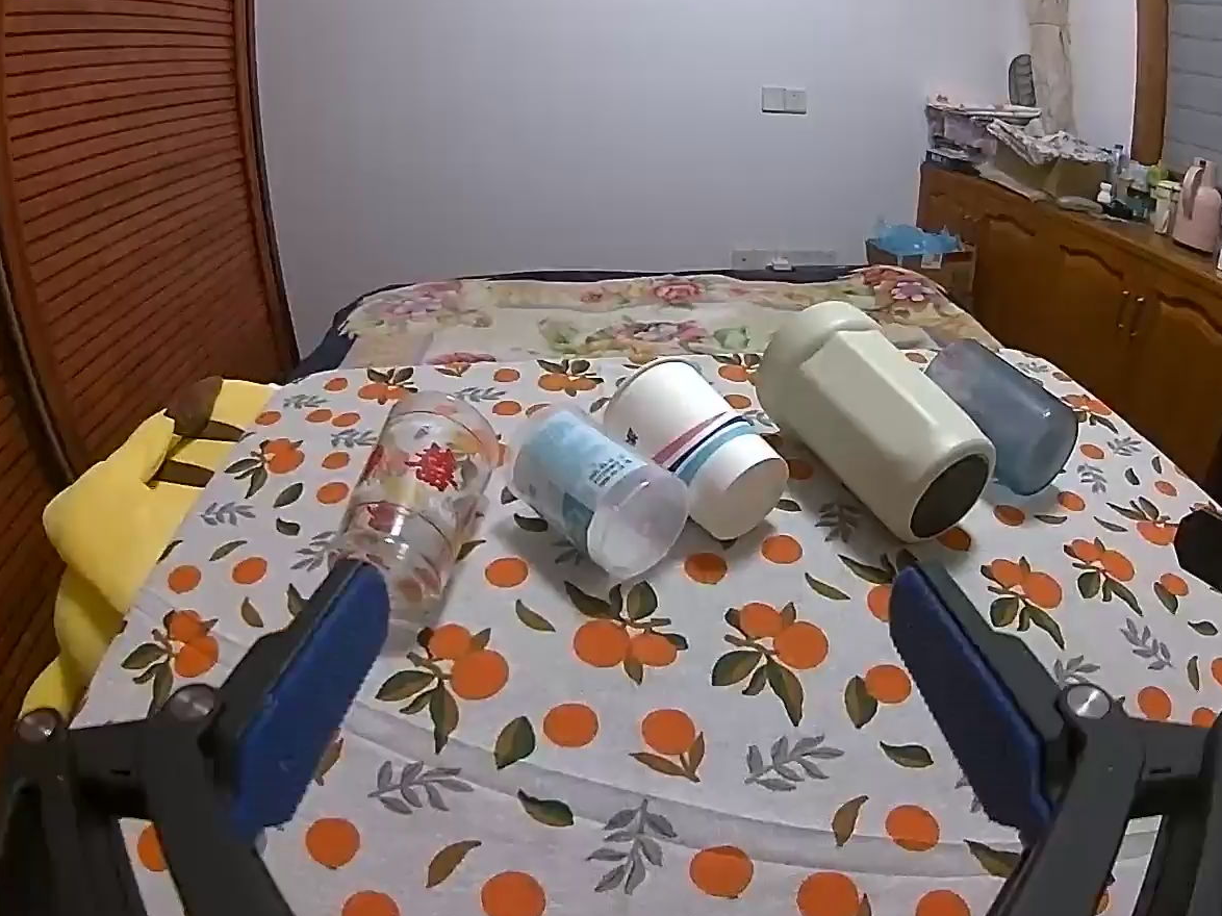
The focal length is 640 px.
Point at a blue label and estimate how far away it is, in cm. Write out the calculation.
Location: (570, 462)
Edge pixels: (543, 515), (601, 432)
Apparent size = √((601 - 543)² + (515 - 432)²) = 101 px
Actual size ≈ 4.8 cm
Depth = focal length · actual size / apparent size = 640 · 4.8 / 101 = 30.4 cm
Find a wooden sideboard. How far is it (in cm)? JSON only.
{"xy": [1116, 279], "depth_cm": 132.6}
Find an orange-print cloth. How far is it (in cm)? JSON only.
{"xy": [647, 737], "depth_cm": 21.5}
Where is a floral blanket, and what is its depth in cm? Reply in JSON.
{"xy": [647, 310], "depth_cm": 136.1}
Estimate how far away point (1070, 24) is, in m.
1.67
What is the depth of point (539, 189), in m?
2.13
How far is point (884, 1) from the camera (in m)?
1.94
